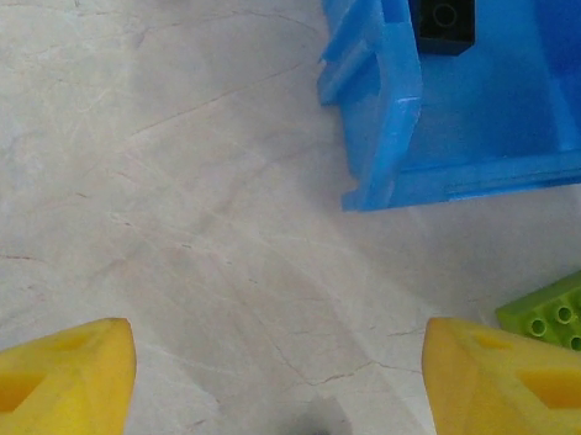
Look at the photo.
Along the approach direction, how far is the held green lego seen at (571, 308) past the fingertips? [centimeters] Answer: 12.0
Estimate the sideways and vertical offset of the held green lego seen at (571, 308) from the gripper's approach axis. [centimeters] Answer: right 15.2 / down 10.3
